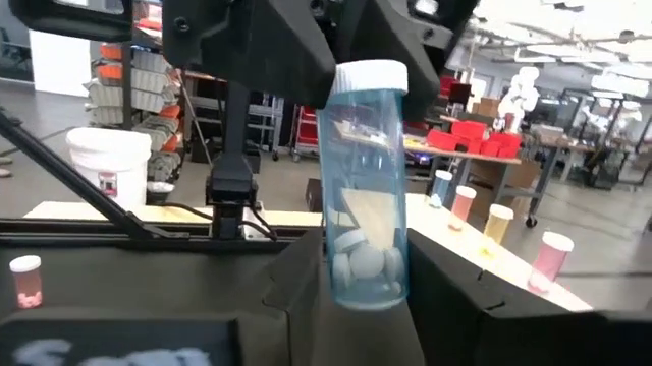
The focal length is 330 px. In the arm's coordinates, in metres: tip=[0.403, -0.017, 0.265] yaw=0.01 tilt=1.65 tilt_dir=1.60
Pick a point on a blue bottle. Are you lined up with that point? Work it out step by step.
Blue bottle: pixel (361, 117)
Spot straight below the gripper: below the image
Gap right in the image ~ -0.008 m
Gap up in the image ~ -0.018 m, ignoring height (the point only appears above the landing spot because of the viewpoint)
Image right, in the arm's axes = (cos(yaw), sin(yaw)) = (cos(0.01), sin(0.01)) = (1.000, 0.010)
Image up, in the arm's axes = (-sin(yaw), cos(yaw)) = (-0.010, 1.000)
Move = gap right * image right + gap up * image up = -0.008 * (1.000, 0.010) + (-0.018) * (-0.010, 1.000) = (-0.008, -0.018) m
Target = tip + move = (0.403, -0.017) + (-0.008, -0.018) = (0.395, -0.035) m
Distance to move = sqrt((-0.008)**2 + (-0.018)**2) = 0.01970 m
Lined up (within 0.02 m)? 0.01970 < 0.02, so yes
